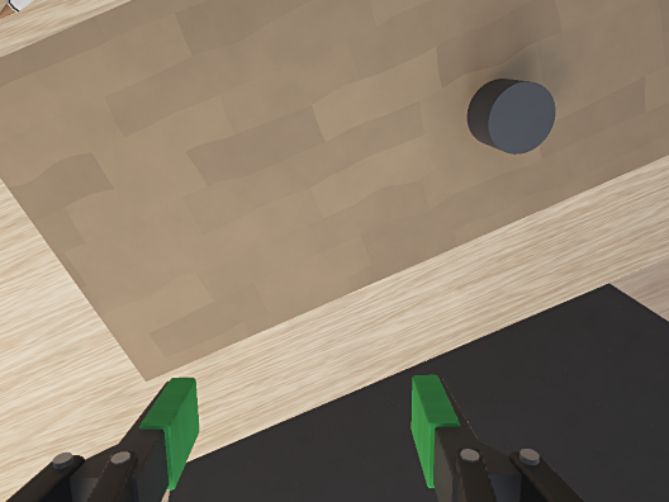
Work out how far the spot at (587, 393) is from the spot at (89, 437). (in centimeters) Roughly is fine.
69 centimeters
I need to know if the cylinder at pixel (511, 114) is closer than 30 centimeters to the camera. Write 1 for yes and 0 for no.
0
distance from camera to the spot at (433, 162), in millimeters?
414 millimeters
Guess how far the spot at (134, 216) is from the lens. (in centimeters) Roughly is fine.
39 centimeters
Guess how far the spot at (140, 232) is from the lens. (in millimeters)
393 millimeters
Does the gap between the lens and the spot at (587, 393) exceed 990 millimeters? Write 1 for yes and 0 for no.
0
